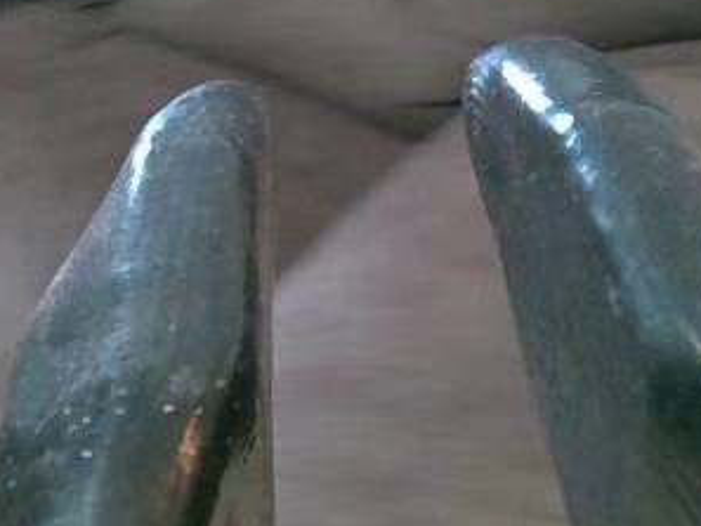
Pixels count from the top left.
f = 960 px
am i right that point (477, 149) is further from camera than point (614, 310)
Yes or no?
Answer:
Yes
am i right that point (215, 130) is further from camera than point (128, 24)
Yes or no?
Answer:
No
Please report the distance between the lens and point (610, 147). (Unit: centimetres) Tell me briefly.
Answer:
About 6.9 cm.
